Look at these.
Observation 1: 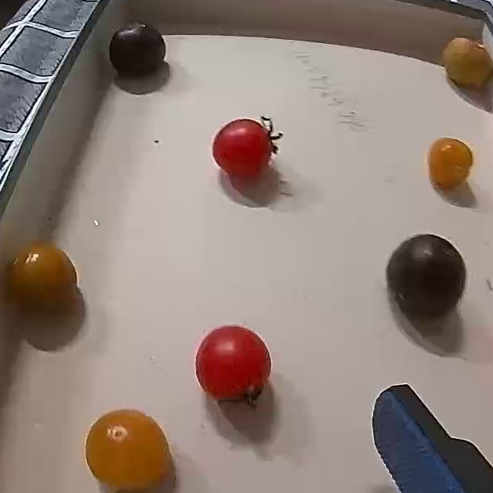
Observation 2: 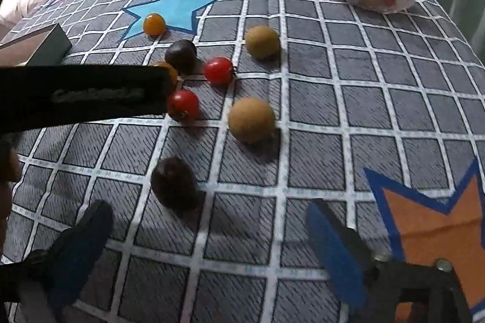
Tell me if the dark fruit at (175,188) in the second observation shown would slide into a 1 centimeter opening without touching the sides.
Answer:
nope
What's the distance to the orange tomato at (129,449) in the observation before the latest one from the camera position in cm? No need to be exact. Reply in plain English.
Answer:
Measured from the camera, the orange tomato at (129,449) in the observation before the latest one is 12 centimeters away.
